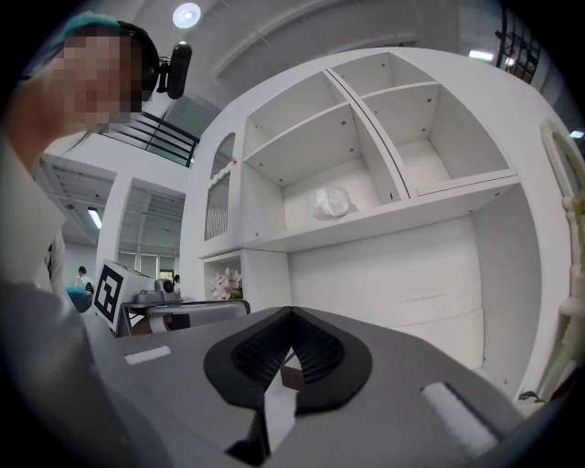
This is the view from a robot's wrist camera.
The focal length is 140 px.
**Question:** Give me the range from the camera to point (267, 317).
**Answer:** Around 9.2 centimeters

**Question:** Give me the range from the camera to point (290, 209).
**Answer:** Around 61.4 centimeters

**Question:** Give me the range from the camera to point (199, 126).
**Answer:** Around 241.3 centimeters

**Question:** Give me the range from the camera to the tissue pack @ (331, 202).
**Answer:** Around 24.9 centimeters

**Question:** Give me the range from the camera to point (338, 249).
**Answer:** Around 47.4 centimeters

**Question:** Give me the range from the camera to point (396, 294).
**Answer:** Around 35.4 centimeters

